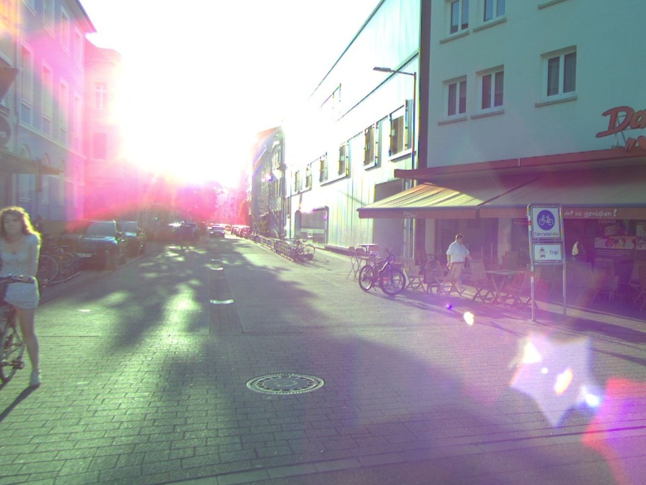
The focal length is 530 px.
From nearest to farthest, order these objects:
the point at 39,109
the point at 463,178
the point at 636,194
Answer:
the point at 636,194
the point at 463,178
the point at 39,109

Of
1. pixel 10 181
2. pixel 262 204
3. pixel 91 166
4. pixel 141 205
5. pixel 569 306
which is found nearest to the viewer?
pixel 569 306

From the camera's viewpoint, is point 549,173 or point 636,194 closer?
point 636,194

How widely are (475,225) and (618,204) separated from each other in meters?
9.78

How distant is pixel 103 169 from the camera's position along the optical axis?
39540 mm

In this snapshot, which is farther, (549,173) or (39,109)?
(39,109)

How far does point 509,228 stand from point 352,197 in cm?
1352

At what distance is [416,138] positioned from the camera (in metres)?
19.8

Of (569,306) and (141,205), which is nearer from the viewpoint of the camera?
(569,306)

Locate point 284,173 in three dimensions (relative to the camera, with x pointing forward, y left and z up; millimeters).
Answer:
(57076, 4082, 7129)

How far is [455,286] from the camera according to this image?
45.2ft

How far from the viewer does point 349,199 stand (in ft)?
97.3

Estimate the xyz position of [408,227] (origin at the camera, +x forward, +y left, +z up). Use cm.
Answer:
(2060, -340, 55)

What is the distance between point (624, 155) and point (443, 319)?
21.3ft

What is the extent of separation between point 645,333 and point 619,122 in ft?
18.7

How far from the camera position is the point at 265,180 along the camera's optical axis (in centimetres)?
7740

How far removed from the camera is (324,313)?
10335mm

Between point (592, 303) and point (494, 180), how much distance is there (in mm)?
5315

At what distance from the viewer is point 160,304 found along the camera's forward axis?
1118 cm

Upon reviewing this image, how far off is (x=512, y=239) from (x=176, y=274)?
36.6ft

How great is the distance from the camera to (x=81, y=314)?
31.6 ft

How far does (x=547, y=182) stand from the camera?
13522mm

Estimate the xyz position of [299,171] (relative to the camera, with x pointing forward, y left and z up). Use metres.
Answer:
(47.44, 2.10, 6.10)
